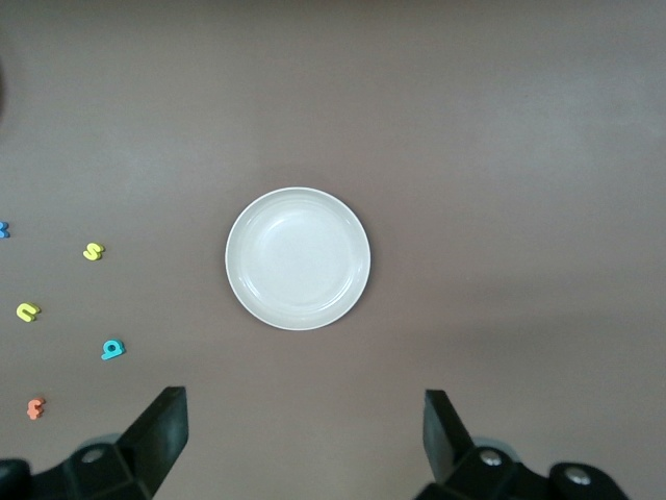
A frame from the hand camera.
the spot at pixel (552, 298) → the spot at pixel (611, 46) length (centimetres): 35.7
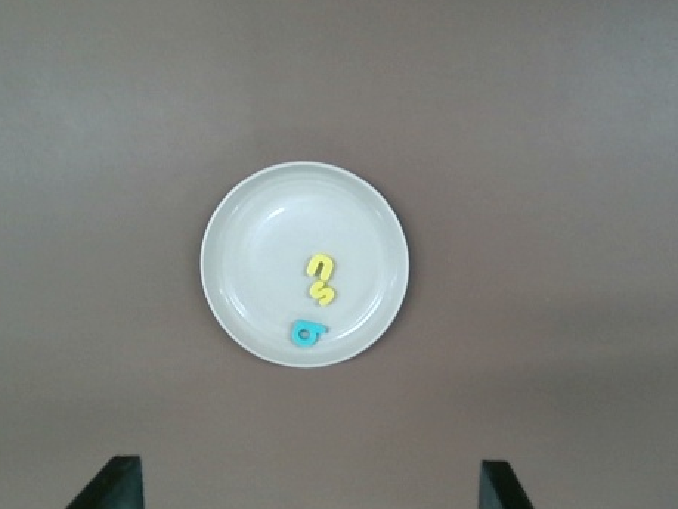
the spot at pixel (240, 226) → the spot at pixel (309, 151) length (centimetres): 9.9
